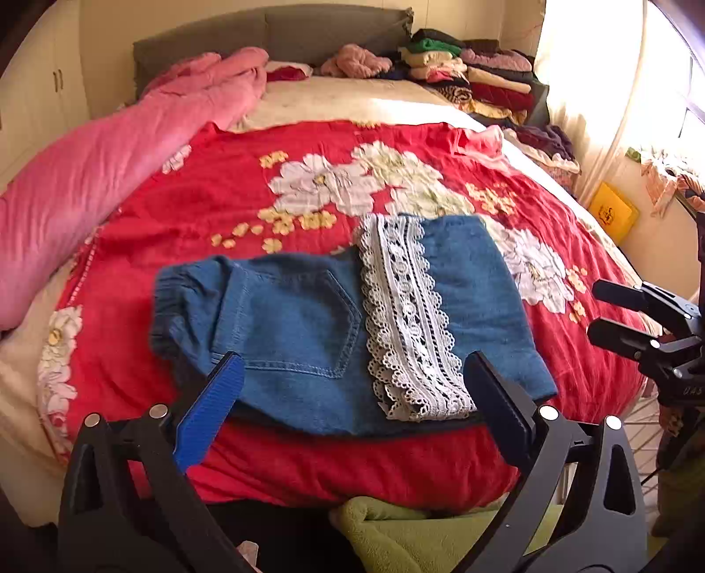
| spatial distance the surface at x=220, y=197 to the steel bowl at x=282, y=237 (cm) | Not visible |
| farther-by the surface at x=140, y=256 vs the folded denim pants at x=335, y=326 (cm) | 6.2 |
| red floral blanket pixel | x=309, y=185 |
